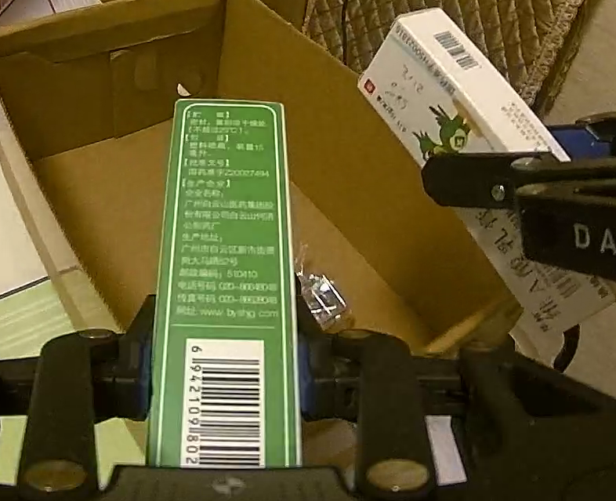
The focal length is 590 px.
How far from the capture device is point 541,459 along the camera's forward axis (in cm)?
6.6

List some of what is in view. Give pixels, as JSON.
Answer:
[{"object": "cardboard box", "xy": [161, 139]}]

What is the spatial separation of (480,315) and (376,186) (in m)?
0.158

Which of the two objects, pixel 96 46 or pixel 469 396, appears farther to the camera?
pixel 96 46

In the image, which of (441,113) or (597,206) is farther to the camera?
(441,113)

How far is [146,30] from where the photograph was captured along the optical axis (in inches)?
16.03

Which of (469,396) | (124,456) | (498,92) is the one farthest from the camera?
(124,456)

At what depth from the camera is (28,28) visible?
344 mm

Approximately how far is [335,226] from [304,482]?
1.272ft

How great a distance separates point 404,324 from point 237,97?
0.238 metres

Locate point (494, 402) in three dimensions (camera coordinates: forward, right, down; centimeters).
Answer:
(8.2, 2.8, 2.3)

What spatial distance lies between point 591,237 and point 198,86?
16.39 inches

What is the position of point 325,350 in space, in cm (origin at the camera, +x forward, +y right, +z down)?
(11.4, 0.4, 2.0)

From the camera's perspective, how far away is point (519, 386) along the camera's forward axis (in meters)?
0.092

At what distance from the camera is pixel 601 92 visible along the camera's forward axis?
682 millimetres

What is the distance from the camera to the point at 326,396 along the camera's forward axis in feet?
0.352

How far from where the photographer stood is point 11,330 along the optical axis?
1.113 ft

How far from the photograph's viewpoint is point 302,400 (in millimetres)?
109
